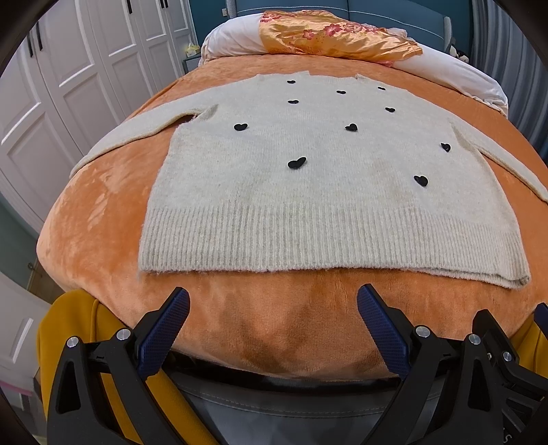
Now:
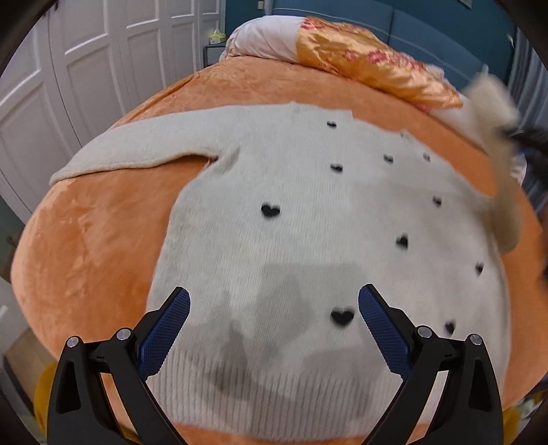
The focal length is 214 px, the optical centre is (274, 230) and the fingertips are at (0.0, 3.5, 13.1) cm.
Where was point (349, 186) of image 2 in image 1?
[303, 108]
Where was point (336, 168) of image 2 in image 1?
[293, 101]
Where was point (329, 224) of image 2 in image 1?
[286, 126]
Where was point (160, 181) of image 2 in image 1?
[162, 138]
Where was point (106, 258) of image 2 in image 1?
[123, 186]
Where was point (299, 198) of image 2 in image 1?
[262, 120]
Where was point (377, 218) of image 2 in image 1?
[327, 120]
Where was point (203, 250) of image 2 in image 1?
[193, 153]
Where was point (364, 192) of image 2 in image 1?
[316, 110]
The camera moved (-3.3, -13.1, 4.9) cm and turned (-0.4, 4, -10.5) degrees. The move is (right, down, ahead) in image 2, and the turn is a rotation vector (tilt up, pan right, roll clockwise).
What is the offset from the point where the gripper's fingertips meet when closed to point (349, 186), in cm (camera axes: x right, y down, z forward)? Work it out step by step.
Same point in image 1: (303, 108)
Lens distortion: too large to triangulate
Depth ≈ 24.6 cm
Right of the camera ≈ 9.1 cm
Down from the camera ≈ -5.4 cm
Offset = (right, down, depth) - fingertips = (9.1, -5.4, 24.6) - (0.0, 3.5, 13.1) = (9.1, -8.9, 11.5) cm
Between the fingers? no
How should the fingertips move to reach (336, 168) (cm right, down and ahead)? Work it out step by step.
Same point in image 1: (293, 101)
Lens distortion: too large to triangulate
Depth ≈ 26.1 cm
Right of the camera ≈ 8.0 cm
Down from the camera ≈ -8.0 cm
Offset = (right, down, depth) - fingertips = (8.0, -8.0, 26.1) - (0.0, 3.5, 13.1) = (8.0, -11.5, 13.0) cm
Between the fingers? no
